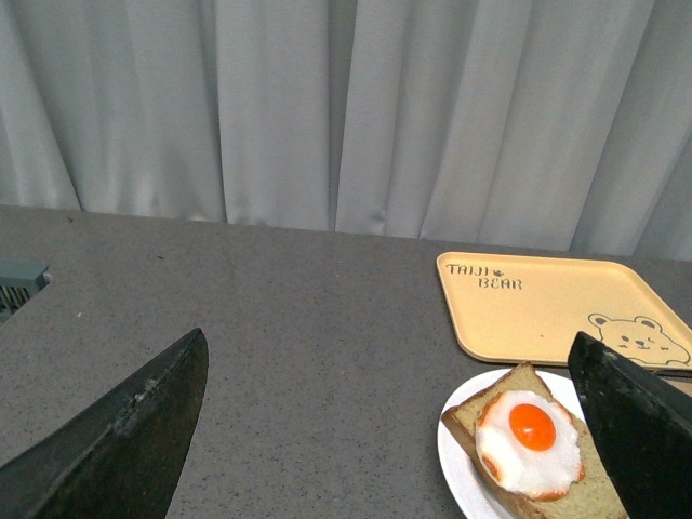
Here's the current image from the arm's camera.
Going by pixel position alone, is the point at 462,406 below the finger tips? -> Yes.
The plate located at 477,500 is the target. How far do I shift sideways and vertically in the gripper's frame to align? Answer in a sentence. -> The in-plane displacement from the gripper axis to the plate located at 477,500 amounts to 0.095 m right and 0.265 m down.
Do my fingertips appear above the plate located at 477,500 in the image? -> Yes.
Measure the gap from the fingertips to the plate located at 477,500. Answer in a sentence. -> The plate located at 477,500 sits 0.307 m from the gripper's fingertips.
